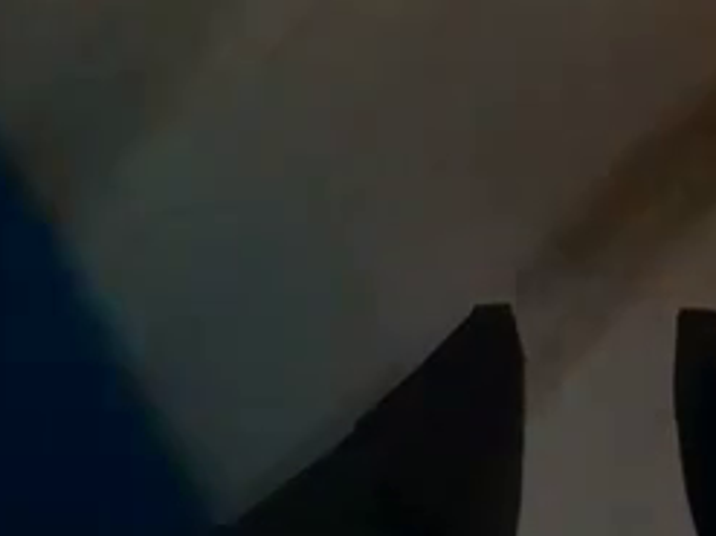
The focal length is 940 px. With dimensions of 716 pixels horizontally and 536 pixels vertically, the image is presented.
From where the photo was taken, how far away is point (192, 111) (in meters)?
0.14

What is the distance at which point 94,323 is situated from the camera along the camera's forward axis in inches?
6.38

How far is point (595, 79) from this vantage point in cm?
12.0

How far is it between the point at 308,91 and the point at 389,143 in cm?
1.4

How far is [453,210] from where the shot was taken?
0.436 feet

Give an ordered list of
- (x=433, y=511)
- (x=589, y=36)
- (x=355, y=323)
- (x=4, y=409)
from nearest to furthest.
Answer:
(x=433, y=511) → (x=589, y=36) → (x=355, y=323) → (x=4, y=409)

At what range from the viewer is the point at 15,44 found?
0.499ft

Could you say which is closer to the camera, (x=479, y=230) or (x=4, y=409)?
(x=479, y=230)

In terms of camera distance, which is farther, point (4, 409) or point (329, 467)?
point (4, 409)

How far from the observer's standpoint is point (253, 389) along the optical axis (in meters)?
0.15

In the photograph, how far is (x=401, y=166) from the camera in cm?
13.4

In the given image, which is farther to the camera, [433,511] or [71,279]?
[71,279]

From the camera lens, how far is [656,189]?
12.1 centimetres

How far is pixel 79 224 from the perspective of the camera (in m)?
0.16

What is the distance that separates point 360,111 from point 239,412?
5.4 centimetres

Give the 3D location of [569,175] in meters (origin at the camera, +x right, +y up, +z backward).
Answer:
(0.029, 0.013, -0.125)

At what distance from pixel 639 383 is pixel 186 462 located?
0.08 metres

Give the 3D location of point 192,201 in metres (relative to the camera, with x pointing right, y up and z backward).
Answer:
(-0.024, 0.010, -0.149)

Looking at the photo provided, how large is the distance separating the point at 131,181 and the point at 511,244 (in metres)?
0.06

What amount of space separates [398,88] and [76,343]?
71mm

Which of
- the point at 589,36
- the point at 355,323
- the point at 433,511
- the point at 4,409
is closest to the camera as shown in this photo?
the point at 433,511

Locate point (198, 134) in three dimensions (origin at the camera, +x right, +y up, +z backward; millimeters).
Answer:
(-23, 20, -145)

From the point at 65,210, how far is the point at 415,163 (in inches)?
2.34
